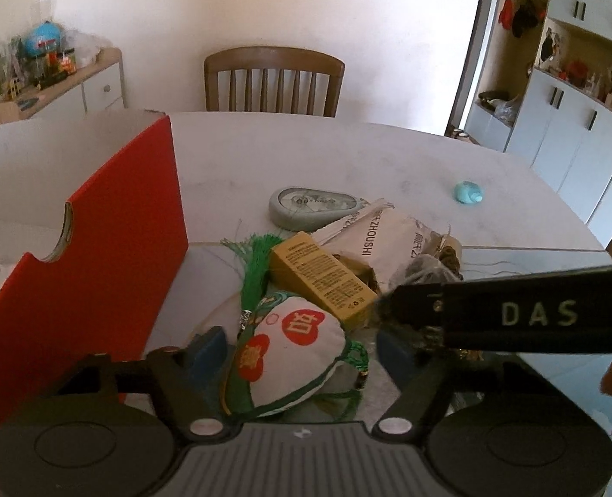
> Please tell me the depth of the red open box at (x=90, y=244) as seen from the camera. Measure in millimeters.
~106 millimeters
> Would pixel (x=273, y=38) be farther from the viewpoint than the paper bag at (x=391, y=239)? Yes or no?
yes
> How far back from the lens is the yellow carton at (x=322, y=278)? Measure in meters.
~0.178 meters
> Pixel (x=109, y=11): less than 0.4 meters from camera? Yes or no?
no
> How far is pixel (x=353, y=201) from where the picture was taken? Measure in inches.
~10.4 inches
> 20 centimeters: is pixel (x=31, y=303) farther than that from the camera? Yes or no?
no
